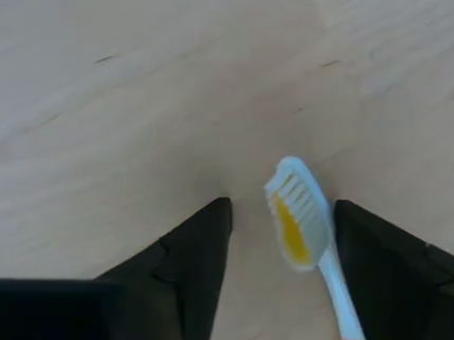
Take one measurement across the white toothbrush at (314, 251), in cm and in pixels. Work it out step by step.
True size: about 1.5 cm
Opposite edges: (288, 259), (335, 246)
Size in the image = sqrt((335 - 288)^2 + (259 - 246)^2) = 49 px
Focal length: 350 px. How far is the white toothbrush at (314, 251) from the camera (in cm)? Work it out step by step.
Depth = focal length * true size / size in the image = 350 * 1.5 / 49 = 10.7 cm
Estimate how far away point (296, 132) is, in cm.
9.9
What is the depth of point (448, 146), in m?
0.101
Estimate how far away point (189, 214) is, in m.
0.102
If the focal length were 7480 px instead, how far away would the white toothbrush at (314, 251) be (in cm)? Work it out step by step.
Depth = focal length * true size / size in the image = 7480 * 1.5 / 49 = 229.0 cm
